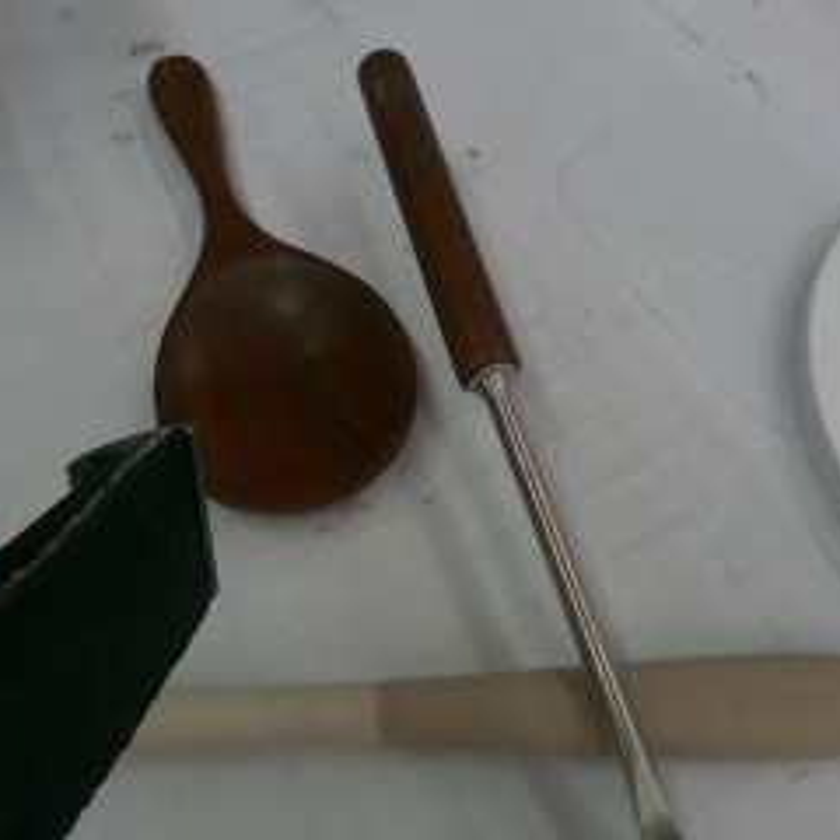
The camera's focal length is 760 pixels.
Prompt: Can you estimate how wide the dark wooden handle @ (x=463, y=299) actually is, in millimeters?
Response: 16 mm

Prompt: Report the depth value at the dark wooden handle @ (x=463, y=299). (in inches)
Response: 7.7 in

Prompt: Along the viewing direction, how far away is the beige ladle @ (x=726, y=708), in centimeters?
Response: 16.4 cm

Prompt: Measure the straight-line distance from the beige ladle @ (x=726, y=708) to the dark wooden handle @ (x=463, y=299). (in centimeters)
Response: 11.5 cm

